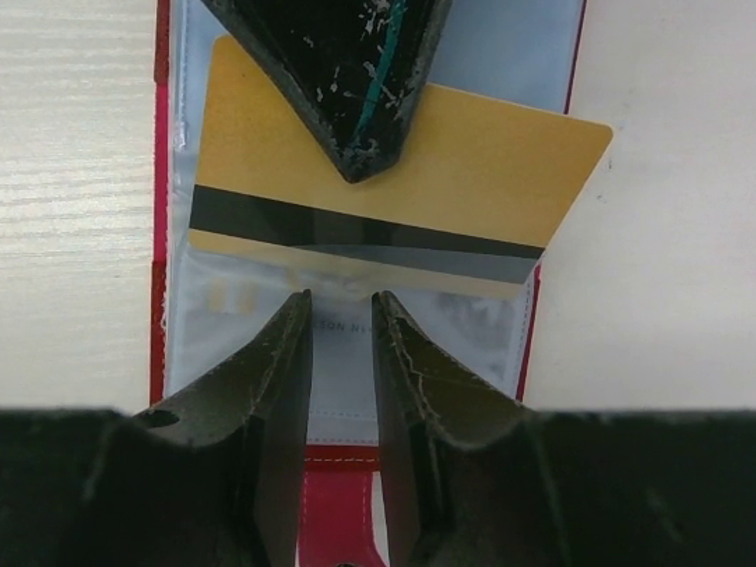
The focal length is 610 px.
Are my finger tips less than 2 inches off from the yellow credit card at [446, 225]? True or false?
true
